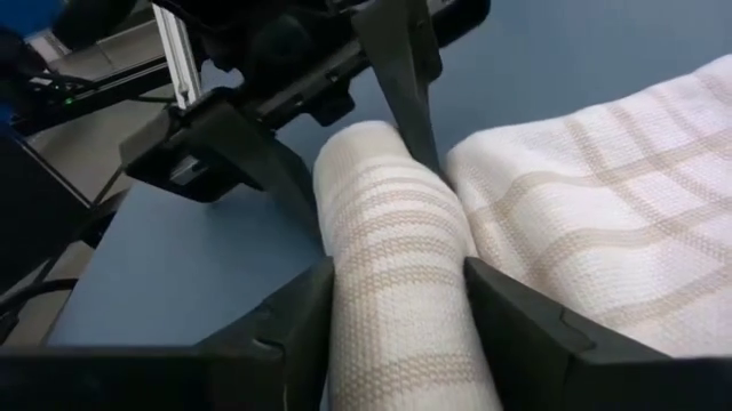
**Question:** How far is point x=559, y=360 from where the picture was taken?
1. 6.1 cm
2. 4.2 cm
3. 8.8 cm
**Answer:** 1

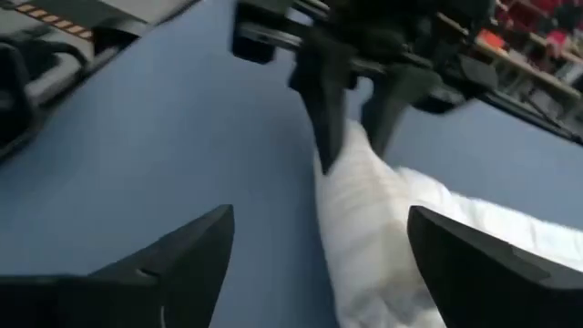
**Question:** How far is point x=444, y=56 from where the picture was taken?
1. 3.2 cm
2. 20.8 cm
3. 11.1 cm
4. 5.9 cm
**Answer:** 2

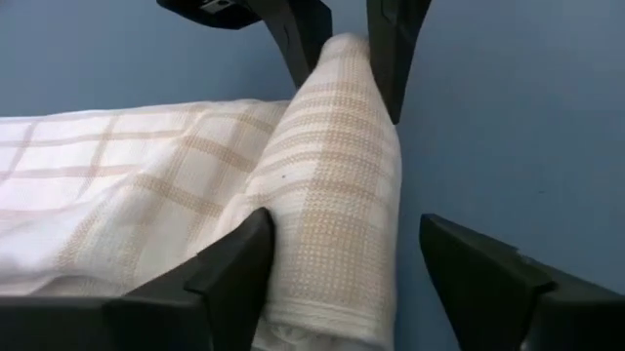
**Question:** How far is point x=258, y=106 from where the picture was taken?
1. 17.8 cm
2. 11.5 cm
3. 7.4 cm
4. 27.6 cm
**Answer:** 1

